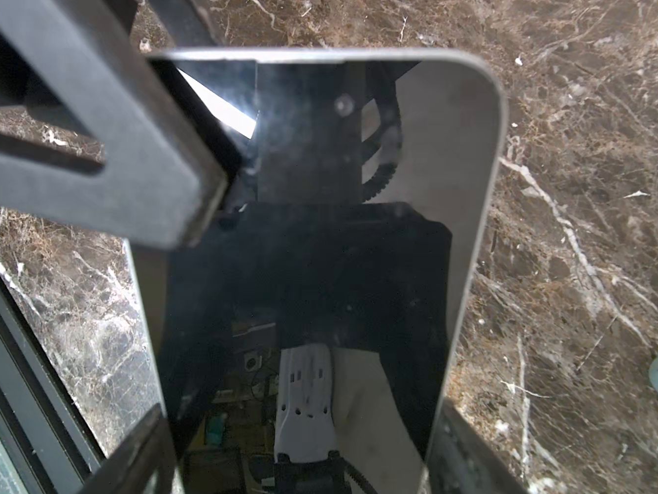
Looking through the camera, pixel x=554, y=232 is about twenty-seven centimetres away.
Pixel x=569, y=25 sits thirty centimetres from the camera.
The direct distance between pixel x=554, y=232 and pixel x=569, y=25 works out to seventeen centimetres.
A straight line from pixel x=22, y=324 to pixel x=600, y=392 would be forty-six centimetres long.
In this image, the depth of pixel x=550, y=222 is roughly twenty-seven centimetres.
